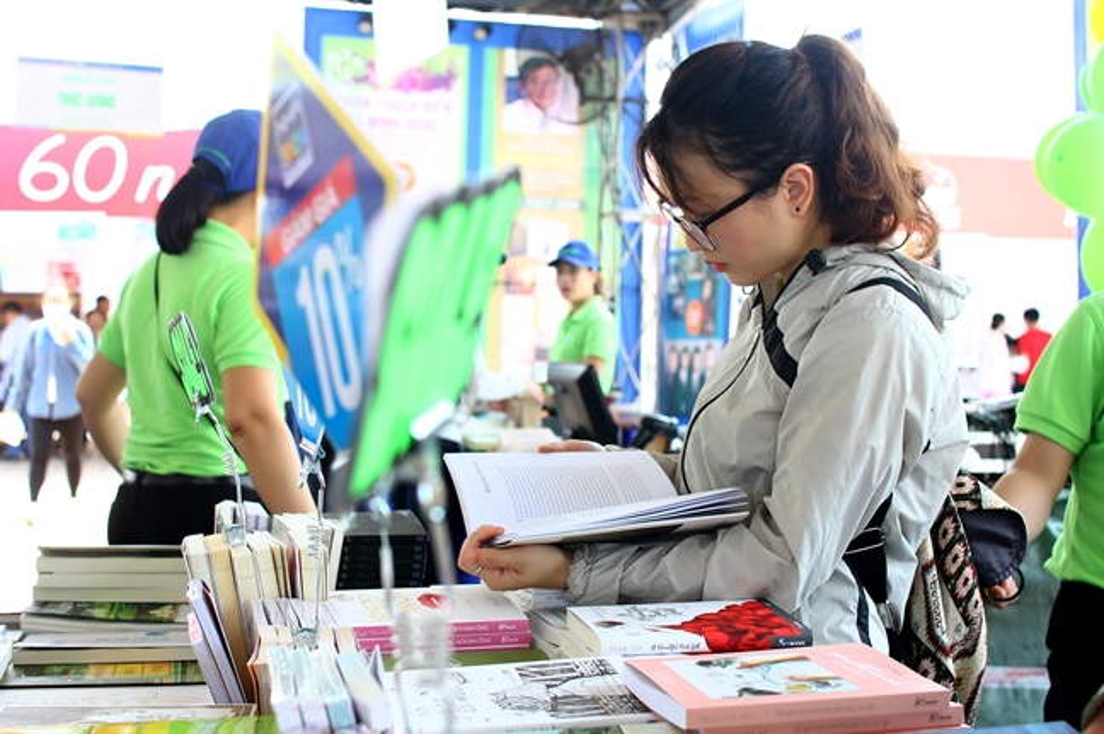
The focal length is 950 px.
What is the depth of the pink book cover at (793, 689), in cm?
78.8
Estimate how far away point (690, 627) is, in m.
0.951
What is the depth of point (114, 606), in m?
1.293
